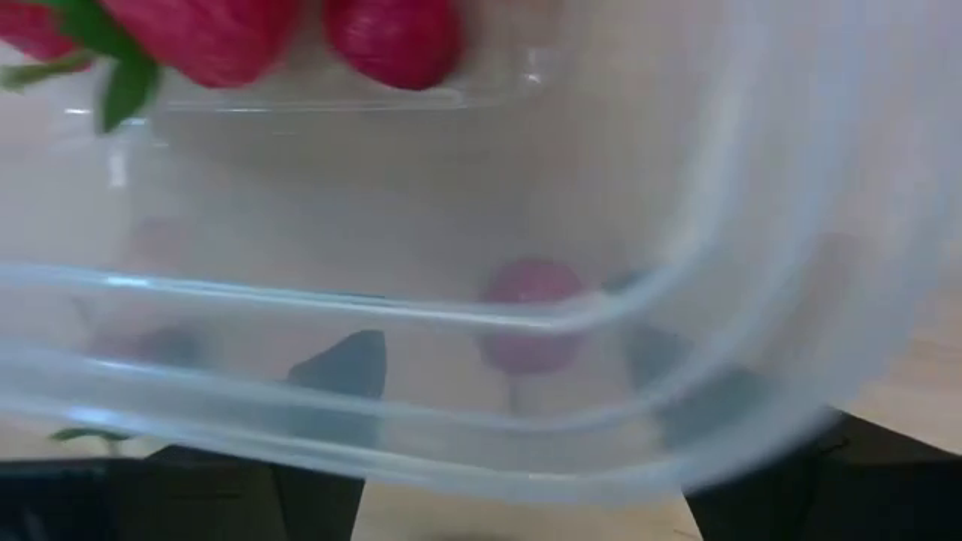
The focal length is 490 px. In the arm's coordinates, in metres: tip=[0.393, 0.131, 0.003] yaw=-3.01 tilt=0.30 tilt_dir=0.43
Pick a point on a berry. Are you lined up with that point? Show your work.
Berry: pixel (396, 38)
Where the gripper would land: (534, 333)
Error right in the picture ≈ -0.024 m
Error up in the picture ≈ 0.064 m
Picture right, in the arm's axes = (cos(yaw), sin(yaw)) = (cos(-3.01), sin(-3.01)) = (-0.991, -0.131)
Picture up, in the arm's axes = (-sin(yaw), cos(yaw)) = (0.131, -0.991)
Move = error right × picture right + error up × picture up = -0.024 × (-0.991, -0.131) + 0.064 × (0.131, -0.991) = (0.032, -0.060) m
Goal = tip + move = (0.393, 0.131) + (0.032, -0.060) = (0.425, 0.071) m
Distance to move = √(0.032² + (-0.060)²) = 0.068 m
Lined up (within 0.02 m)? 0.068 ≥ 0.02, so no
